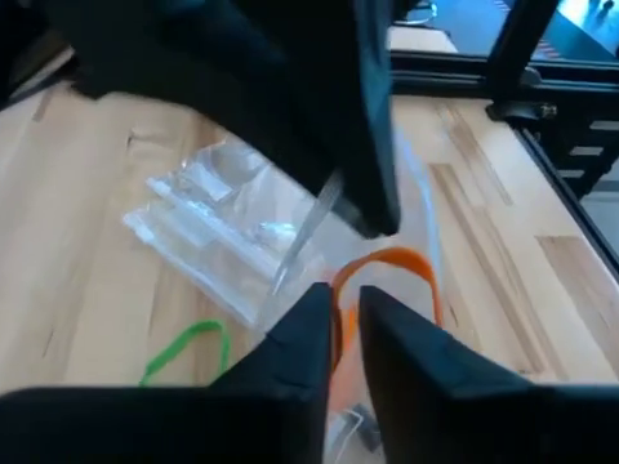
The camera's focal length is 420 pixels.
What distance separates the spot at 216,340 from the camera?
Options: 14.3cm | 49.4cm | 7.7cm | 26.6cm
26.6cm

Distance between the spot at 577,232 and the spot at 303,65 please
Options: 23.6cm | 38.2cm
38.2cm

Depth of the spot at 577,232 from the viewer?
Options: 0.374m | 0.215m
0.374m

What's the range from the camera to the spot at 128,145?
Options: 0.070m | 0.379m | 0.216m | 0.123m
0.379m

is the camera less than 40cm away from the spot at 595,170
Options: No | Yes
No

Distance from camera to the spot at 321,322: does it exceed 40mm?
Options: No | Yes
Yes

